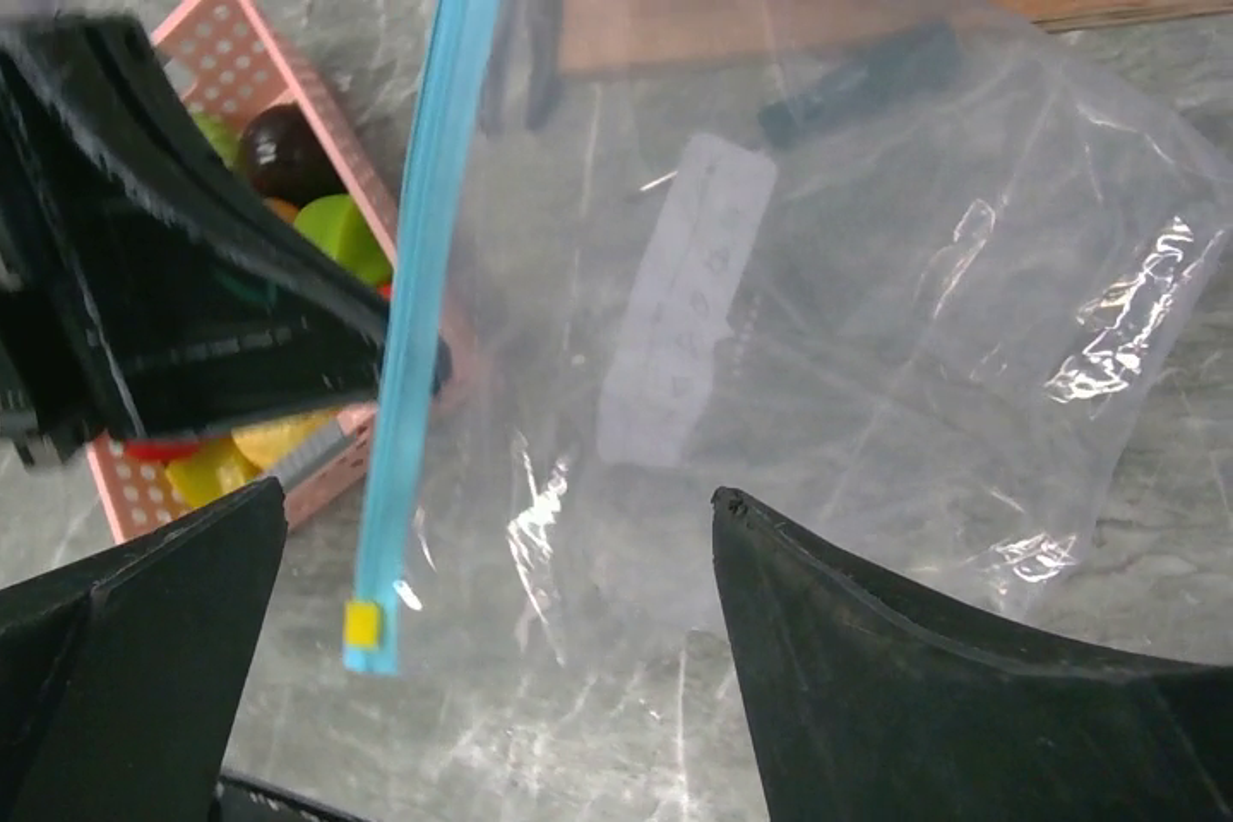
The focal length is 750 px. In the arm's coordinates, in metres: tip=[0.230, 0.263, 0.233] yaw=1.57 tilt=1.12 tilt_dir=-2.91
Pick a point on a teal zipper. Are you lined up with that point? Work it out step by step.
Teal zipper: at (459, 47)
Where the gripper would land if lowered vertically: (713, 535)
Error right in the picture ≈ -0.010 m
Error up in the picture ≈ 0.107 m
Picture right, in the arm's axes = (cos(yaw), sin(yaw)) = (cos(1.57), sin(1.57)) = (0.001, 1.000)
Picture up, in the arm's axes = (-sin(yaw), cos(yaw)) = (-1.000, 0.001)
Move = error right * picture right + error up * picture up = -0.010 * (0.001, 1.000) + 0.107 * (-1.000, 0.001) = (-0.107, -0.010) m
Target = tip + move = (0.230, 0.263) + (-0.107, -0.010) = (0.123, 0.253) m
Length of the move = sqrt((-0.107)^2 + (-0.010)^2) = 0.107 m
Lined up (within 0.02 m)? 0.107 >= 0.02, so no
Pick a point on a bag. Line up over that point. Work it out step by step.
Bag: at (822, 261)
Where the gripper would land if lowered vertically: (713, 535)
Error right in the picture ≈ 0.057 m
Error up in the picture ≈ 0.126 m
Picture right, in the arm's axes = (cos(yaw), sin(yaw)) = (cos(1.57), sin(1.57)) = (0.001, 1.000)
Picture up, in the arm's axes = (-sin(yaw), cos(yaw)) = (-1.000, 0.001)
Move = error right * picture right + error up * picture up = 0.057 * (0.001, 1.000) + 0.126 * (-1.000, 0.001) = (-0.126, 0.057) m
Target = tip + move = (0.230, 0.263) + (-0.126, 0.057) = (0.104, 0.320) m
Length of the move = sqrt((-0.126)^2 + 0.057^2) = 0.138 m
Lined up already (within 0.02 m)? 0.138 >= 0.02, so no
